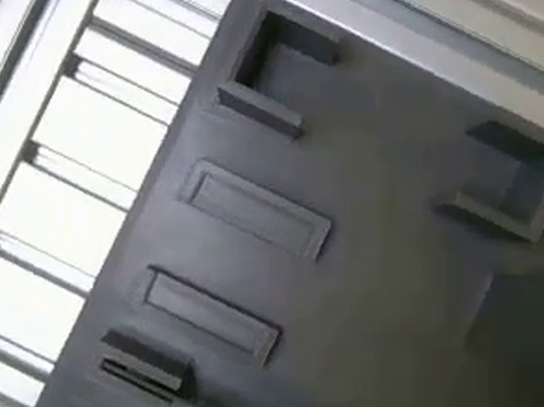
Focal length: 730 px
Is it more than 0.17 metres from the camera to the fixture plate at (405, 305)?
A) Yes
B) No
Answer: A
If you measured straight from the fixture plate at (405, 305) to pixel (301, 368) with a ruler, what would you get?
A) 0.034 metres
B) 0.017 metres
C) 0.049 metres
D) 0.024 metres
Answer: C
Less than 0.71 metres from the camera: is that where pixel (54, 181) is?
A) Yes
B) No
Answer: A
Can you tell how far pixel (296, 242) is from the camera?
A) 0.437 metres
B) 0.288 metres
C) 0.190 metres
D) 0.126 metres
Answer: B
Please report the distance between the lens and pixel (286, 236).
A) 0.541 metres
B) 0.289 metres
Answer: B
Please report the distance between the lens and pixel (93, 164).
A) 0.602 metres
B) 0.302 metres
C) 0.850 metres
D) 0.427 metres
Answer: B
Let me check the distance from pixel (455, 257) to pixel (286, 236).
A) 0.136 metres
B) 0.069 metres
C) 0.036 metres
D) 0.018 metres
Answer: B
